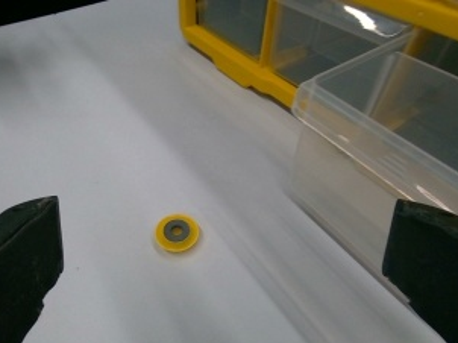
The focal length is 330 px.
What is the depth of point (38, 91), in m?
0.351
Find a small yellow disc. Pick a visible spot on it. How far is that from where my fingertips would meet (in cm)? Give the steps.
Where the fingertips would meet: at (215, 201), depth ≈ 11.2 cm
Small yellow disc: at (176, 228), depth ≈ 22.9 cm
Forward = object depth − fingertip depth = 22.9 − 11.2 = 11.7 cm
Right of the fingertips ≈ -1.7 cm
Down from the fingertips ≈ 2.6 cm
Distance = √(forward² + right² + down²) = √(11.7² + (-1.7)² + 2.6²) = 12.1 cm
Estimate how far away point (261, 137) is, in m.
0.290
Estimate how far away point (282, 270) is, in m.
0.207
